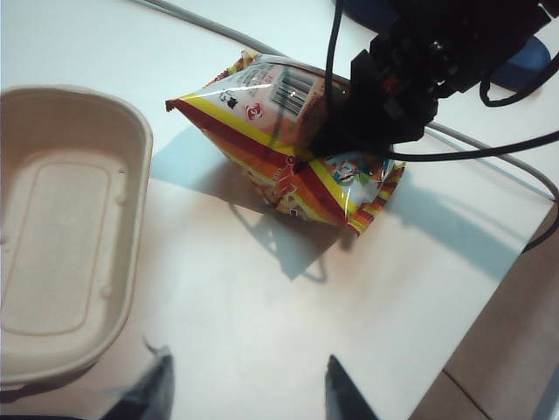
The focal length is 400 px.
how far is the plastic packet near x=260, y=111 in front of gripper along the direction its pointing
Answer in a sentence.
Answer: Counting only the direction the gripper points, the plastic packet is ahead of the jaw tips by 19.3 centimetres.
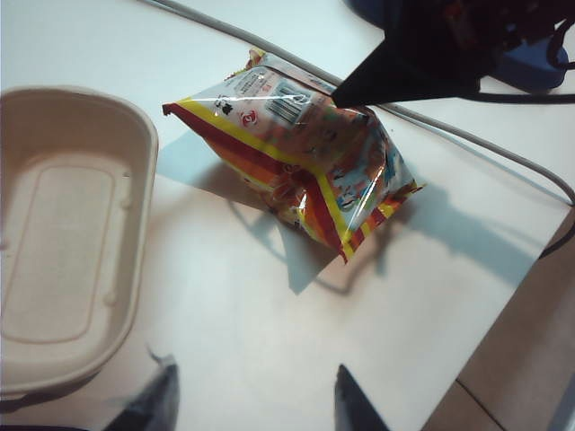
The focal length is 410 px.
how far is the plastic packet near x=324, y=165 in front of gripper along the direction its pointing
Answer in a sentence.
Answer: Counting only the direction the gripper points, the plastic packet near x=324, y=165 is ahead of the jaw tips by 20.1 centimetres.
